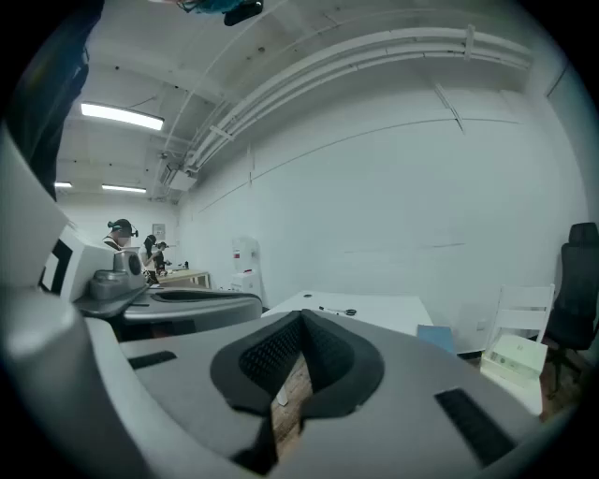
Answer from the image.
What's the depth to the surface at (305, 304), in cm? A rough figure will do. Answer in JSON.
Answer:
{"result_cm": 92}
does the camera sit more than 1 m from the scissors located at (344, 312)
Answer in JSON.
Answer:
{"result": false}
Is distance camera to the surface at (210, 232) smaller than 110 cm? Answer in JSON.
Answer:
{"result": false}
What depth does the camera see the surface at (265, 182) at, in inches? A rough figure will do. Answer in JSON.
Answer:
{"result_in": 68}
